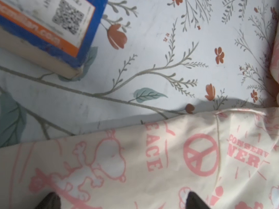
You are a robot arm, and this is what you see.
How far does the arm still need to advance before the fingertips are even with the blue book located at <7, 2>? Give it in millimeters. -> Approx. 18 mm.
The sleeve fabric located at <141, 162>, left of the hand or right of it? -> Right, that's it.
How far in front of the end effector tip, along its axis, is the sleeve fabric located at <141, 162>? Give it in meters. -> Roughly 0.027 m ahead of the tips.
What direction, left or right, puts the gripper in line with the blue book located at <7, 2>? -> My answer: left.
